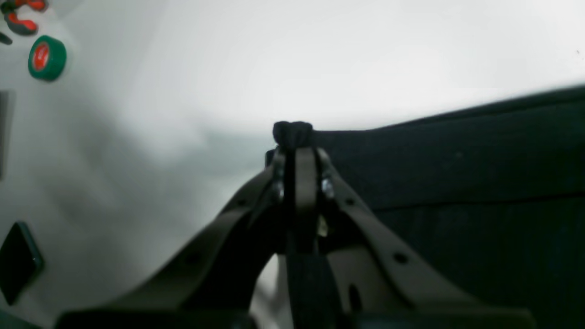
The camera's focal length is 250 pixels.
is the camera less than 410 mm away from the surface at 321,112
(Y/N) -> Y
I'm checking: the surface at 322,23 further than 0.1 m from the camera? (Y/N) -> Y
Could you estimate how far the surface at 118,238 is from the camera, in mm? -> The surface at 118,238 sits about 276 mm away.
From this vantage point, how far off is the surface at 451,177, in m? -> Roughly 0.182 m.
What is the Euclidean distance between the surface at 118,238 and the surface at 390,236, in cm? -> 31.3 cm
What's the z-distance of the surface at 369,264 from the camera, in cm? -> 6.5 cm, roughly.
